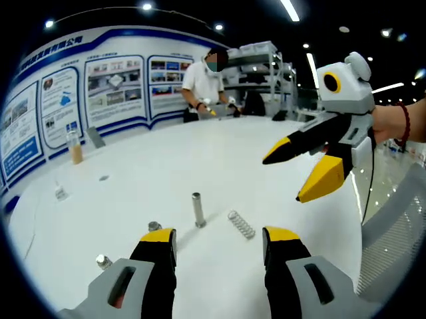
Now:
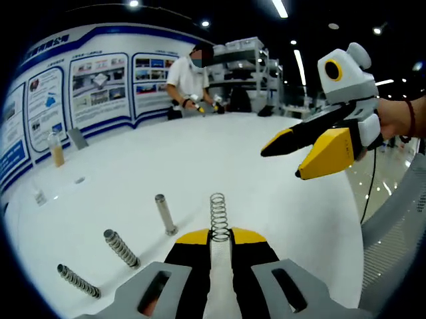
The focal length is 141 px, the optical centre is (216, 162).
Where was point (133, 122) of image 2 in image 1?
[149, 123]
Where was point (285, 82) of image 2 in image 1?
[299, 85]
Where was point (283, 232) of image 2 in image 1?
[293, 227]
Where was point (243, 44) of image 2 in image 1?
[257, 48]
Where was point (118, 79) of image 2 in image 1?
[133, 80]
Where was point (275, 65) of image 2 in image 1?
[288, 68]
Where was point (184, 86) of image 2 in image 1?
[199, 90]
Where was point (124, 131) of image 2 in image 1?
[141, 131]
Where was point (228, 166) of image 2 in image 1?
[247, 170]
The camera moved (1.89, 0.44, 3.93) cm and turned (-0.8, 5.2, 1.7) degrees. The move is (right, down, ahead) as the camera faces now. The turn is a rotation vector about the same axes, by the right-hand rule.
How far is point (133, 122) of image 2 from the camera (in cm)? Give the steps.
Same point in image 1: (149, 123)
Lens distortion: too large to triangulate
Depth by eye ≈ 188.0 cm
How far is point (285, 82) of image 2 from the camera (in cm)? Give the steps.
Same point in image 1: (299, 85)
Lens distortion: too large to triangulate
Depth by eye ≈ 397.9 cm
